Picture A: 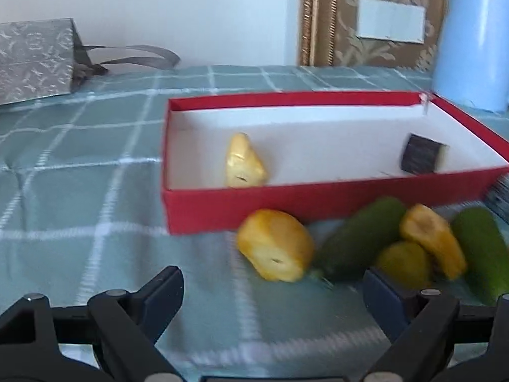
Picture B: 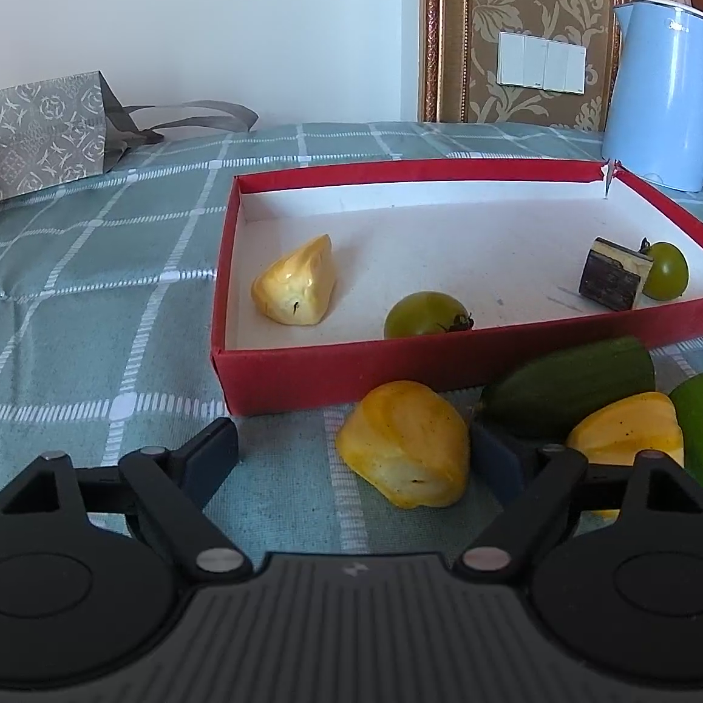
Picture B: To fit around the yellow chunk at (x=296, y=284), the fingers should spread 44 mm.
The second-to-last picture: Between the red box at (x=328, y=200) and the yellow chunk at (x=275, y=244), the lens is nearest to the yellow chunk.
